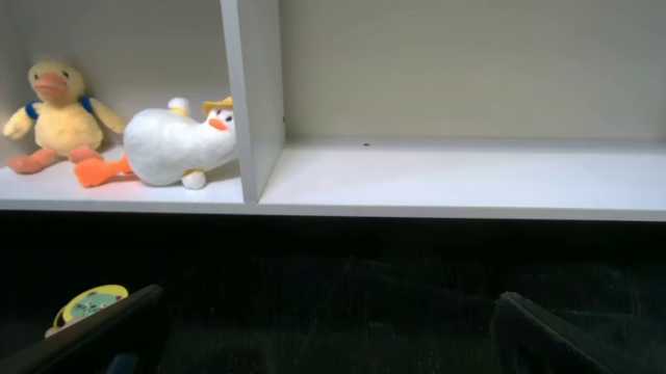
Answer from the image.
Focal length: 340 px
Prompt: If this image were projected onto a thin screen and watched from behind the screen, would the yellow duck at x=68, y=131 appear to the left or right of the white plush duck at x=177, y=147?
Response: right

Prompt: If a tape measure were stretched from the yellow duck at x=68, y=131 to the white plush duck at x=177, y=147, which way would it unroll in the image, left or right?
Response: right

